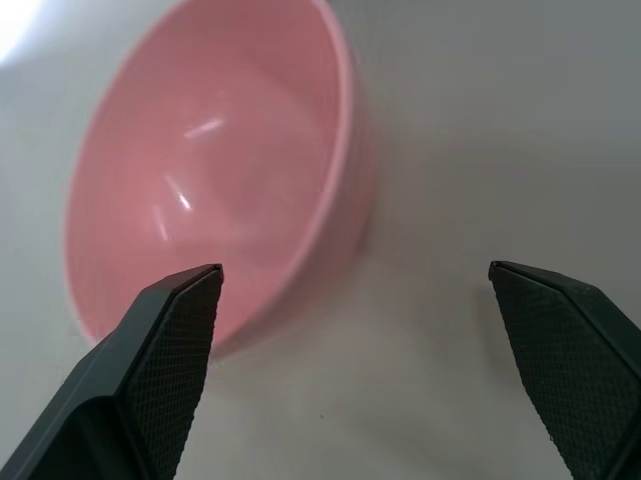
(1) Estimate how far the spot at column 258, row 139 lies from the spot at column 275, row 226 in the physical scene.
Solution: Roughly 0.042 m
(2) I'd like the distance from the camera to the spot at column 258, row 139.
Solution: Roughly 0.174 m
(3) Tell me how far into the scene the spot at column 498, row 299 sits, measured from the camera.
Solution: Roughly 0.100 m
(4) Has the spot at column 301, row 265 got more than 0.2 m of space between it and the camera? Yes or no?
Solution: No
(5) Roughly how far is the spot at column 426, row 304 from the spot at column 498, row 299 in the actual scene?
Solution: Roughly 0.031 m
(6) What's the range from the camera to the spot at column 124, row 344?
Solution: Roughly 0.063 m
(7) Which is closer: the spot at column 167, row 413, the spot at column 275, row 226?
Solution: The spot at column 167, row 413
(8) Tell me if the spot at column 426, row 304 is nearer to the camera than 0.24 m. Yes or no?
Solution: Yes
